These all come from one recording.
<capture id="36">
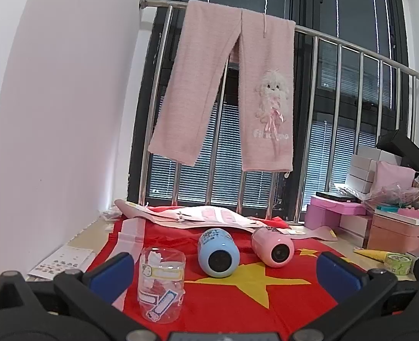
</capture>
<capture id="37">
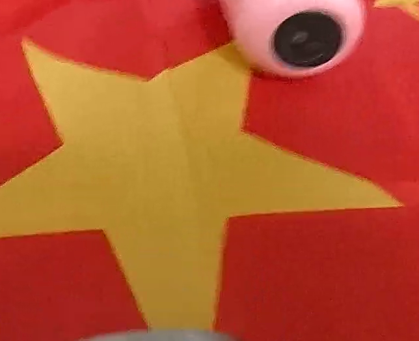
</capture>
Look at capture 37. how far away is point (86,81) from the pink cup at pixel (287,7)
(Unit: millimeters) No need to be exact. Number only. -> 130
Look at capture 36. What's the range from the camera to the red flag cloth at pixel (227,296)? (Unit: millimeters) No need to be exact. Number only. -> 456
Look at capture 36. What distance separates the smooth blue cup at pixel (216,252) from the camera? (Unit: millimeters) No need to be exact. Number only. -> 532
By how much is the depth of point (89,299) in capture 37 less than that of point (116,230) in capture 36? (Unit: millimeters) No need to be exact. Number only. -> 564
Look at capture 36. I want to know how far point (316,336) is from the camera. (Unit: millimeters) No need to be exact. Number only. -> 58
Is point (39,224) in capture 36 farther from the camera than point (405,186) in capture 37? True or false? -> true
